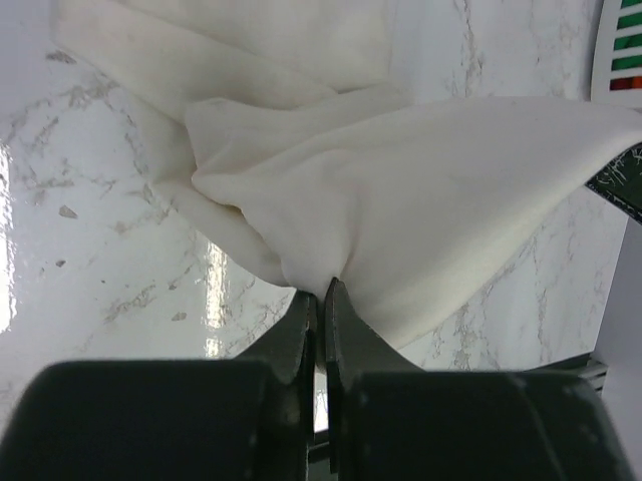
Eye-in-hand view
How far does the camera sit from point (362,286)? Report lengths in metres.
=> Roughly 0.149 metres.
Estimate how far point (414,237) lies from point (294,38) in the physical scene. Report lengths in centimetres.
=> Roughly 21.4 centimetres.
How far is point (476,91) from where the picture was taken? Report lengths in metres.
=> Roughly 0.398 metres.
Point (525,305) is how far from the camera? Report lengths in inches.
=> Roughly 20.9 inches.
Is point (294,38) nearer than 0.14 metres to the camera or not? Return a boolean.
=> False
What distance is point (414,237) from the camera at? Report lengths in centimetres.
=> Roughly 15.3 centimetres.
